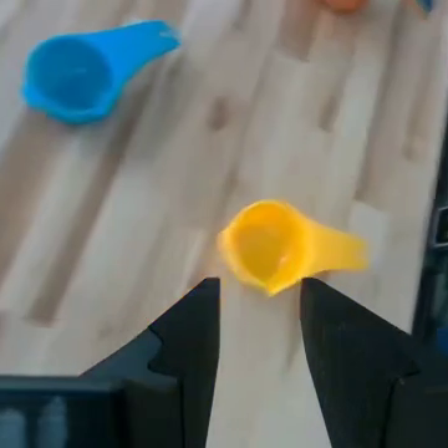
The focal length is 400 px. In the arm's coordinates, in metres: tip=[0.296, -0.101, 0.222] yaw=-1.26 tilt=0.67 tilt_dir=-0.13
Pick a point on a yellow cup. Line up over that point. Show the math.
Yellow cup: pixel (276, 244)
Going straight down, the gripper lands at: (149, 320)
Offset right in the image ≈ 0.110 m
Offset up in the image ≈ 0.067 m
Image right, in the arm's axes = (cos(yaw), sin(yaw)) = (cos(-1.26), sin(-1.26)) = (0.306, -0.952)
Image up, in the arm's axes = (-sin(yaw), cos(yaw)) = (0.952, 0.306)
Move = offset right * image right + offset up * image up = 0.110 * (0.306, -0.952) + 0.067 * (0.952, 0.306) = (0.097, -0.084) m
Target = tip + move = (0.296, -0.101) + (0.097, -0.084) = (0.393, -0.185) m
Distance to move = sqrt(0.097^2 + (-0.084)^2) = 0.128 m
Lined up before the move (within 0.02 m)? 0.128 >= 0.02, so no
